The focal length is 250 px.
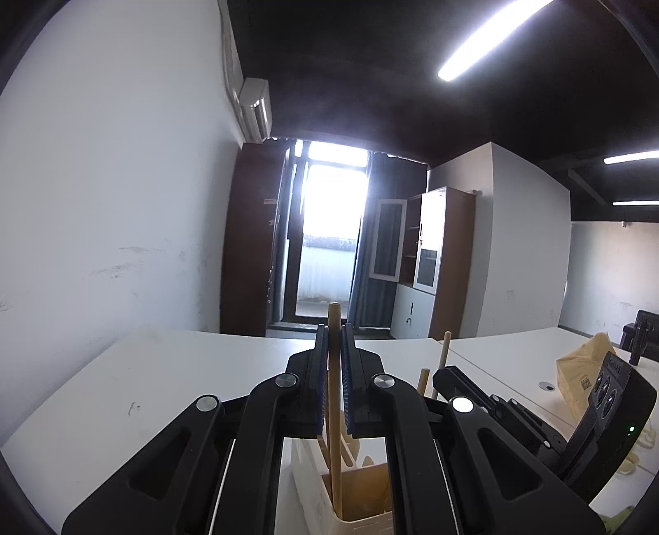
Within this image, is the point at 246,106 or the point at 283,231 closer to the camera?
the point at 246,106

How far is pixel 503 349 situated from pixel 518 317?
173.8 cm

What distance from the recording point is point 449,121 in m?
2.20

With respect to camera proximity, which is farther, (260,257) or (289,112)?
(289,112)

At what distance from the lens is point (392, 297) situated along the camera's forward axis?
310.4cm

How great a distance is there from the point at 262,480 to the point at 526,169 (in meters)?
3.01

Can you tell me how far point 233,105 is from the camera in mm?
1465

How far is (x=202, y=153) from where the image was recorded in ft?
3.98

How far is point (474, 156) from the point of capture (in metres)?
2.14

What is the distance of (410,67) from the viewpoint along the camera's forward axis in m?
1.59

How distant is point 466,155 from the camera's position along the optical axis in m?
2.26

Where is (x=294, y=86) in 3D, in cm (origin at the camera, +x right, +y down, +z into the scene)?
(-37.5, -185.9, 199.6)

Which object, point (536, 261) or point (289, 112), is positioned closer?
point (536, 261)

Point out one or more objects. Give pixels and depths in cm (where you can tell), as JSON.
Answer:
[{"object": "white table", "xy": [164, 370], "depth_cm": 49.0}, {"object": "cream plastic utensil caddy", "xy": [312, 489]}, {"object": "tan paper bag", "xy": [584, 375]}, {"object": "pale round wooden stick handle", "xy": [335, 395], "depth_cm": 11.3}]

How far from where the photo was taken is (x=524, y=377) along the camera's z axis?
0.59 meters

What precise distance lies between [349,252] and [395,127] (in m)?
1.69

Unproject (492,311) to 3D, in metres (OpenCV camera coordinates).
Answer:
(1.511, 0.361, 2.022)

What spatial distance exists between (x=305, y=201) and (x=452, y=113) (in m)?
2.09
